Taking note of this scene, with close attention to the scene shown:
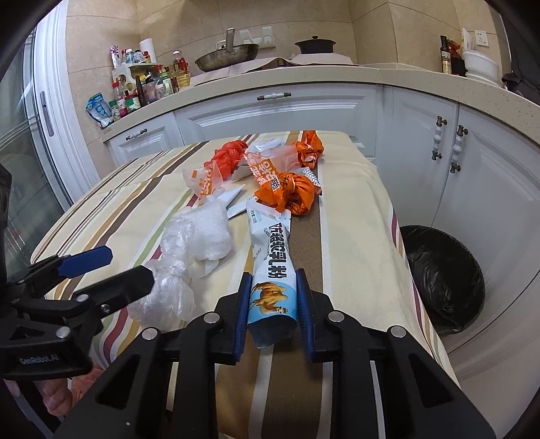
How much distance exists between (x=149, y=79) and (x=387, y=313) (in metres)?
1.081

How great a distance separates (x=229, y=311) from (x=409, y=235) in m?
0.460

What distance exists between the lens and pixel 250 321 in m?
0.095

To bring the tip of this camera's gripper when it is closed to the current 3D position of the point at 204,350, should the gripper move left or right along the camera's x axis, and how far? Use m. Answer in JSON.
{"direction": "left", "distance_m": 0.025}

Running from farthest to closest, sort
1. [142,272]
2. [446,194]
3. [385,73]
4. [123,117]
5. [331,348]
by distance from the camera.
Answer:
[123,117] → [385,73] → [446,194] → [142,272] → [331,348]

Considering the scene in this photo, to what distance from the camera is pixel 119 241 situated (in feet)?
0.735

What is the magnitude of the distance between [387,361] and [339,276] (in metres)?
0.089

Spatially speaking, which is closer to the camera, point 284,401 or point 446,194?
point 284,401

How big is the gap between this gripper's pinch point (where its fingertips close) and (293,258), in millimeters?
40

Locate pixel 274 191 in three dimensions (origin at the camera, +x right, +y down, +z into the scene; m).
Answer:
(0.001, -0.033, 0.191)

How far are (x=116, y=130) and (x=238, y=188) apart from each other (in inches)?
33.76

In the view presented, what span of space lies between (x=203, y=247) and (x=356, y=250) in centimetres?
12.2

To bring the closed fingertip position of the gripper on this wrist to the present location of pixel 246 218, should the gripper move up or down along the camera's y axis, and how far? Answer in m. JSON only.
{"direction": "up", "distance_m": 0.045}

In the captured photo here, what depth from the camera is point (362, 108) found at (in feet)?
2.081

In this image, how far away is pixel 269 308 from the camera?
9.6 centimetres

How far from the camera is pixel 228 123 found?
0.690 meters

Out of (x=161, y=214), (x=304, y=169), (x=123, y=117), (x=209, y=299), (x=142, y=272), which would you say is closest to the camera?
(x=142, y=272)

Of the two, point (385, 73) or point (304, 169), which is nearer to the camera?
point (304, 169)

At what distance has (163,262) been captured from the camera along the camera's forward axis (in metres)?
0.130

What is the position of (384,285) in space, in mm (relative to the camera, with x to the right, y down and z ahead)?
(80, 42, 130)

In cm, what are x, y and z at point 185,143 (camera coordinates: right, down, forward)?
(-35.5, -34.1, 74.0)

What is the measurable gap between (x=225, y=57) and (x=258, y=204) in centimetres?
86.2

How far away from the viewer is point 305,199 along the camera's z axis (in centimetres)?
19.1

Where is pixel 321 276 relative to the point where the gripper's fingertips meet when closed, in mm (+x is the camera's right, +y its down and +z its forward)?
(35, -1, 18)

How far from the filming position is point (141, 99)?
2.153ft

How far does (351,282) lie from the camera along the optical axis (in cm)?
13.8

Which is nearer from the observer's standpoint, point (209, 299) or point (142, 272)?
point (142, 272)
